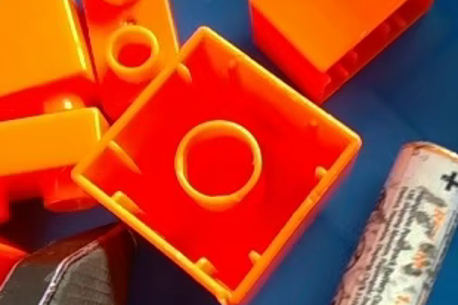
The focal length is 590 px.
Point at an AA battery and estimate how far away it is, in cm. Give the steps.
Pixel: (384, 286)
Endpoints: (346, 271), (424, 303)
Size in pixels = √((424 − 346)² + (303 − 271)²) = 84 px
Physical size ≈ 1.4 cm
Distance from the camera = focal length × physical size ÷ size in pixels = 590 × 1.4 ÷ 84 = 9.8 cm
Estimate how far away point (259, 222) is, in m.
0.10
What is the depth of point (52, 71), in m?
0.10
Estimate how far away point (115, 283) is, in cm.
8.8
